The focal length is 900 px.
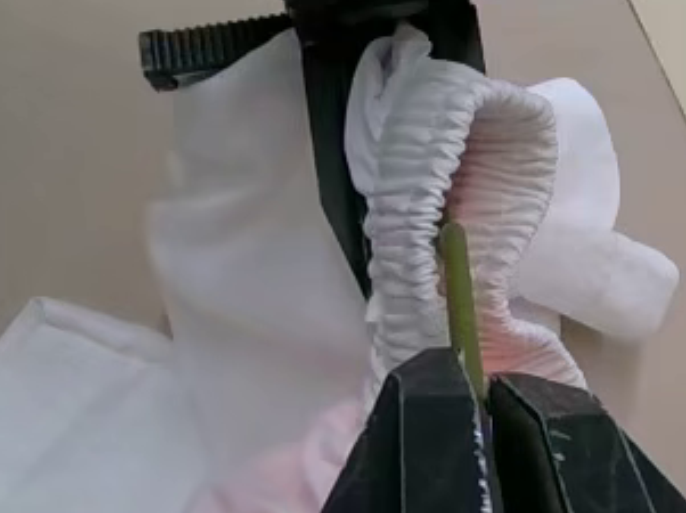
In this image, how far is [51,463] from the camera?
29.7cm

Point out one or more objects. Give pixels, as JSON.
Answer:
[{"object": "wire hanger", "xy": [452, 299]}]

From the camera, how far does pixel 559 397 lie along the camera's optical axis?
8.3 cm

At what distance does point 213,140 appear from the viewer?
0.675ft

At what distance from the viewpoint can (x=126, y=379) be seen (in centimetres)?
31.7

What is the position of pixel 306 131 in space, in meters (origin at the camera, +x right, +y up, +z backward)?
(-0.007, 0.026, -0.192)

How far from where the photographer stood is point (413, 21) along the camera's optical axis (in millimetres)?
195

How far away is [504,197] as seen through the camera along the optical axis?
14.9cm

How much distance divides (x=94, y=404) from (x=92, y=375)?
0.01 meters

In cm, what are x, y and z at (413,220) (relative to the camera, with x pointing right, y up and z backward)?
(1.1, 0.5, -13.5)

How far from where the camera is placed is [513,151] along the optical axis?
14.9cm

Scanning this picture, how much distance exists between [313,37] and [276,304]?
0.06 m

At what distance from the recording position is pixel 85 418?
0.31m

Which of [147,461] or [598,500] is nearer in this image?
[598,500]

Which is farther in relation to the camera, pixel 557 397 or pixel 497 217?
pixel 497 217

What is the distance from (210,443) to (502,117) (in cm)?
13.3

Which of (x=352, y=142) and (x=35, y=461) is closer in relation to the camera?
(x=352, y=142)

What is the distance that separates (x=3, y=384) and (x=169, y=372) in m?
0.05
